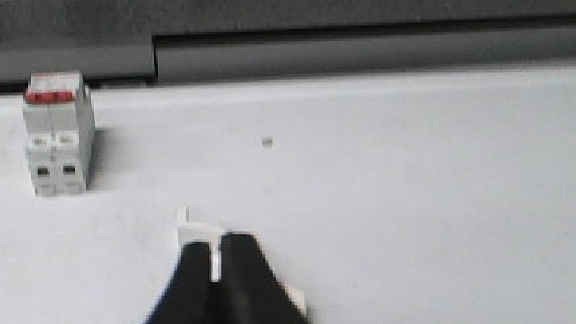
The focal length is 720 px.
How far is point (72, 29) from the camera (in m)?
0.560
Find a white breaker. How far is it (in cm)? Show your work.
Location: (57, 110)
Opposite edges: (56, 73), (63, 191)
Apparent size = √((63 - 56)² + (191 - 73)²) = 118 px
True size ≈ 8.1 cm
Depth = focal length · true size / apparent size = 720 · 8.1 / 118 = 49.4 cm
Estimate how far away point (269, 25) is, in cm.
56.5
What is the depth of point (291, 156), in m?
0.523
